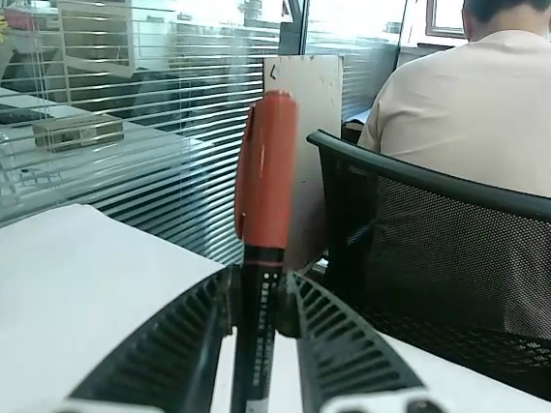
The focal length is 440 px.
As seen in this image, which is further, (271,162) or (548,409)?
(548,409)

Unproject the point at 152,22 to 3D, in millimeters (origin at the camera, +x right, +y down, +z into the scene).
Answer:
(-241, -361, 868)

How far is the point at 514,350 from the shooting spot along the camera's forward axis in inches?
25.22

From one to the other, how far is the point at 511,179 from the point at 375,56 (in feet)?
3.616

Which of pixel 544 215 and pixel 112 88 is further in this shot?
pixel 112 88

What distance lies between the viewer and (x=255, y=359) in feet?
0.434

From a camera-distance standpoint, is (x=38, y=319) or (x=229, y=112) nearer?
(x=38, y=319)

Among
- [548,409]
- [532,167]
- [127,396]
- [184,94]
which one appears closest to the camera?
[127,396]

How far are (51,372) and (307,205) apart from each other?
38.85 inches

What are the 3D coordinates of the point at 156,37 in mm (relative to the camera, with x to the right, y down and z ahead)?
(-238, -338, 883)

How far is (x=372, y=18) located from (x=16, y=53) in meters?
1.203

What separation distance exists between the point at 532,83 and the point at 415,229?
0.313 meters

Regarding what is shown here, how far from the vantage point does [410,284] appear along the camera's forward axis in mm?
669

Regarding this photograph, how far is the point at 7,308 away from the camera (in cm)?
52.8

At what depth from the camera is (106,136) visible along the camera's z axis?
2.807ft

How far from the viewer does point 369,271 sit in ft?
2.346

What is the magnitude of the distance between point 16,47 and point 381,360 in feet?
2.588

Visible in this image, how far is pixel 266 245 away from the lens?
13.0cm

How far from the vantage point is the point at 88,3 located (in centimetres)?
76.2

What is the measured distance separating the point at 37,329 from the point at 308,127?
93.6 centimetres

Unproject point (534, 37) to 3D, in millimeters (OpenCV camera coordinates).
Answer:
(420, -275, 707)

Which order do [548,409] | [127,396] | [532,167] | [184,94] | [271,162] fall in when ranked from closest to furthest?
[127,396] → [271,162] → [548,409] → [532,167] → [184,94]

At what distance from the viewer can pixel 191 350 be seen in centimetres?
9.6
